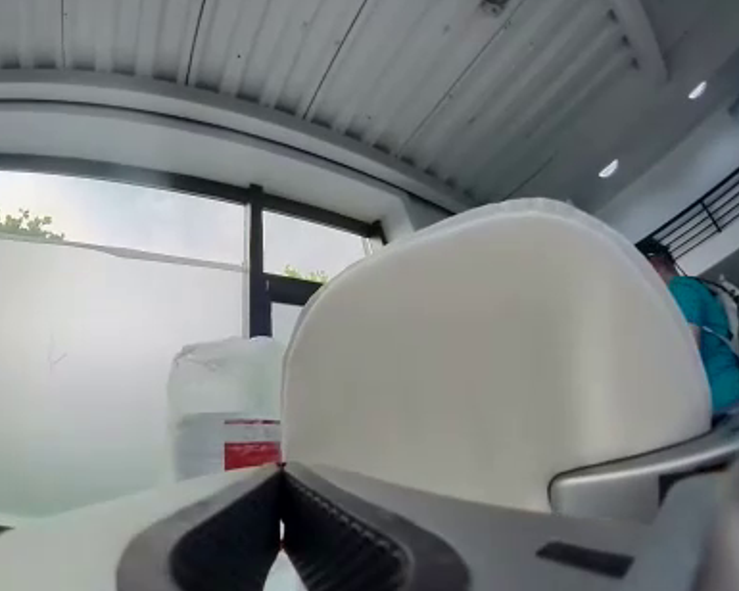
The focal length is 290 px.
hey which is further back, the spot at pixel (x=219, y=106) or the spot at pixel (x=164, y=317)
Reply in plain English.
=> The spot at pixel (x=219, y=106) is the more distant one.
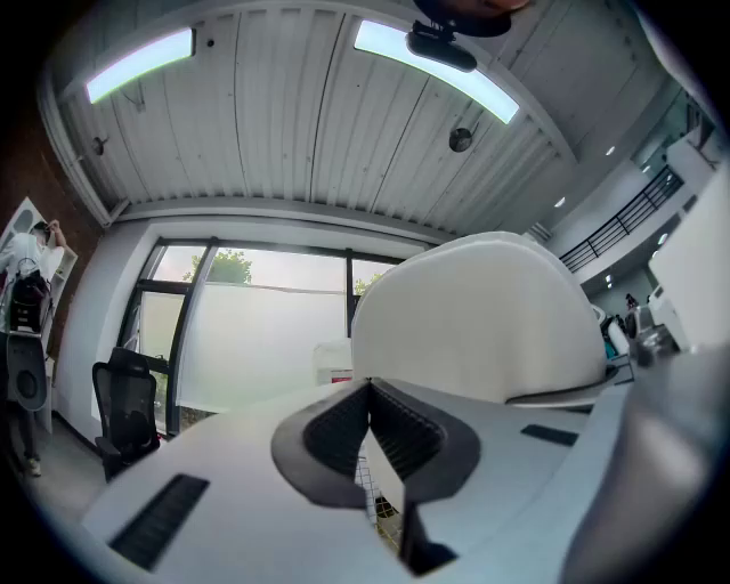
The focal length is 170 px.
hey which is further back, the spot at pixel (x=468, y=230) or the spot at pixel (x=381, y=185)
Reply in plain English.
=> The spot at pixel (x=468, y=230) is the more distant one.
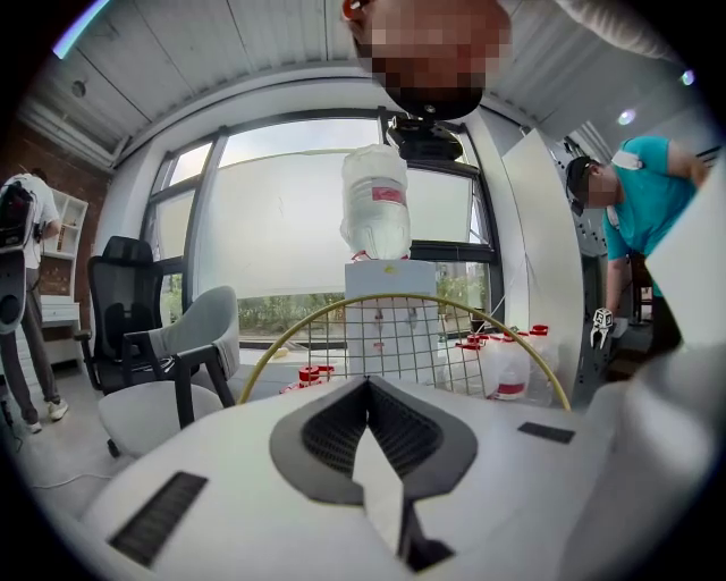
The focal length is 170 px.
hey which is further back, the spot at pixel (x=365, y=281) or the spot at pixel (x=306, y=254)
Reply in plain English.
=> The spot at pixel (x=306, y=254) is the more distant one.
